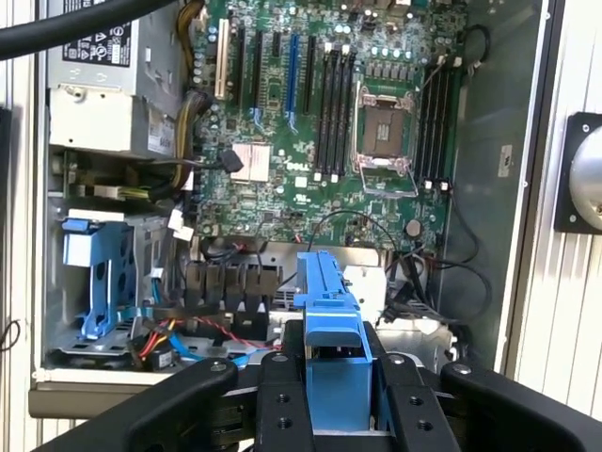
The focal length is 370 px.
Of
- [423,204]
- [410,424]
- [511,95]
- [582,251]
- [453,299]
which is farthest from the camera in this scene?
[582,251]

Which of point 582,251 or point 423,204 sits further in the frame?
point 582,251

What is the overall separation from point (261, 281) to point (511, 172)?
0.260 metres

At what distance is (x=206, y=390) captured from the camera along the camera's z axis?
0.092m

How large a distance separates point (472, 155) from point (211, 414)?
41.1 cm

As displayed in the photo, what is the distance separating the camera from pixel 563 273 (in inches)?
20.18

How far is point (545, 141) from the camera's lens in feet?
1.036

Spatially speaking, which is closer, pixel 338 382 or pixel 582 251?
pixel 338 382

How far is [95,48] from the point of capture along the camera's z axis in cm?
28.3

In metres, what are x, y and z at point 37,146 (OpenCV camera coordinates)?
(-0.205, -0.065, 0.284)

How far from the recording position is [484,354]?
352 mm

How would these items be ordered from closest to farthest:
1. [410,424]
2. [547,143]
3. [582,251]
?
1. [410,424]
2. [547,143]
3. [582,251]

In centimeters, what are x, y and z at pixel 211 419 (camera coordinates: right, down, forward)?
(-2.4, 5.0, 9.6)

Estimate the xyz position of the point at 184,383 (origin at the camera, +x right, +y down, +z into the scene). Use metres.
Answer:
(-0.029, 0.039, 0.093)

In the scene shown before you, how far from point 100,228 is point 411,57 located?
0.393 meters

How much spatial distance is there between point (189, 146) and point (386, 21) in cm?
28.1

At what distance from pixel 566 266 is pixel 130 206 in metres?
0.569

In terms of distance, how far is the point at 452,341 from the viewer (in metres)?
0.335

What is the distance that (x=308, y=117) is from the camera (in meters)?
0.445

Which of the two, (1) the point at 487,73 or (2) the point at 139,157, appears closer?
(2) the point at 139,157

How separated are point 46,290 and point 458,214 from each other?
426 millimetres

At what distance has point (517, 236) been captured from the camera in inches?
12.73

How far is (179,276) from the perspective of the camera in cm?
40.1
